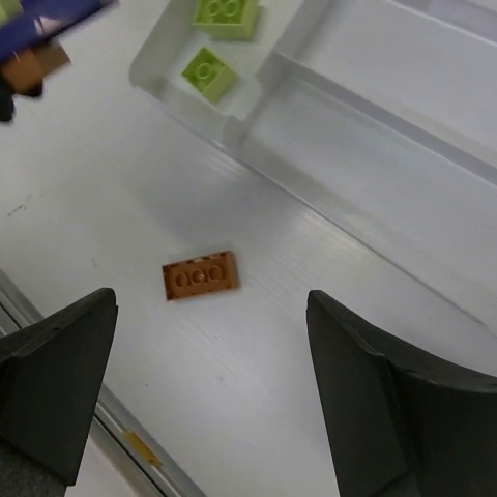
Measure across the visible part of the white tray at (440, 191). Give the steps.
True size ≈ 15.7 cm
Edge pixels: (334, 221), (463, 32)
Apparent size = √((463 − 334)² + (221 − 32)²) = 229 px
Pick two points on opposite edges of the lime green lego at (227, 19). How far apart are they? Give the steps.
True size ≈ 5.4 cm
Edge pixels: (194, 19), (257, 19)
Apparent size = 257 − 194 = 63 px
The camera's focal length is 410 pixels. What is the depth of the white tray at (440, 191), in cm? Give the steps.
Depth = focal length × true size ÷ apparent size = 410 × 15.7 ÷ 229 = 28.1 cm
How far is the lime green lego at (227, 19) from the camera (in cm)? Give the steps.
Depth = focal length × true size ÷ apparent size = 410 × 5.4 ÷ 63 = 35.1 cm
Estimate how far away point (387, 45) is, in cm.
29.7
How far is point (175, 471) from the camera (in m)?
0.347
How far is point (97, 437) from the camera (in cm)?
37.8
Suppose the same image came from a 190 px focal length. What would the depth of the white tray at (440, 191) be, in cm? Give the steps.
Depth = focal length × true size ÷ apparent size = 190 × 15.7 ÷ 229 = 13.0 cm
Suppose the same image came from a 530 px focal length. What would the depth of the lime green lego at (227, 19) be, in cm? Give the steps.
Depth = focal length × true size ÷ apparent size = 530 × 5.4 ÷ 63 = 45.4 cm
